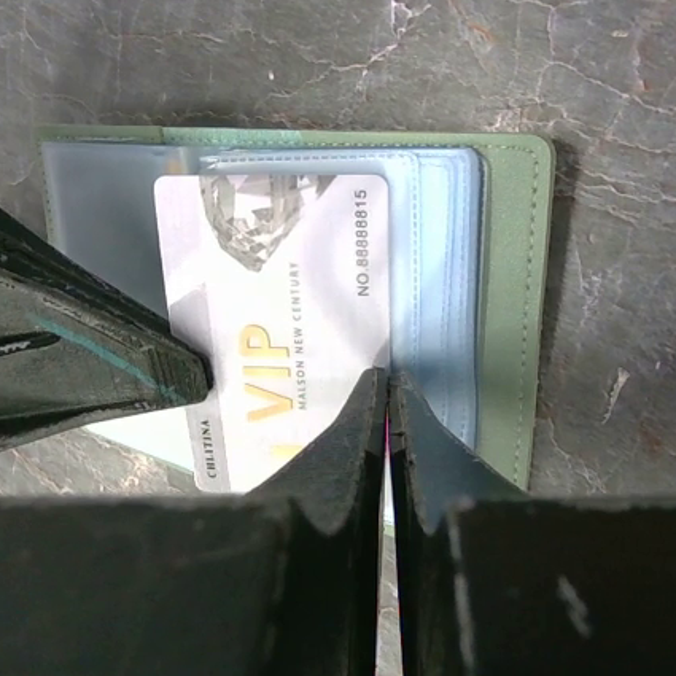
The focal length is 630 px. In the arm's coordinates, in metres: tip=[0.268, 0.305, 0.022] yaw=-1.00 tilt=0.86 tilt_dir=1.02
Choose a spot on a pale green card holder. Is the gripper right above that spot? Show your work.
Pale green card holder: pixel (516, 158)
Going straight down, the gripper lands at: (405, 374)
Offset right in the picture ≈ 0.030 m
Offset up in the picture ≈ 0.052 m
Picture right, in the arm's axes = (cos(yaw), sin(yaw)) = (cos(-1.00), sin(-1.00)) = (0.540, -0.841)
Picture up, in the arm's axes = (-sin(yaw), cos(yaw)) = (0.841, 0.540)
Move = offset right × picture right + offset up × picture up = 0.030 × (0.540, -0.841) + 0.052 × (0.841, 0.540) = (0.060, 0.003) m
Target = tip + move = (0.268, 0.305) + (0.060, 0.003) = (0.328, 0.308) m
Distance to move = √(0.060² + 0.003²) = 0.060 m
Lined up (within 0.02 m)? 0.060 ≥ 0.02, so no
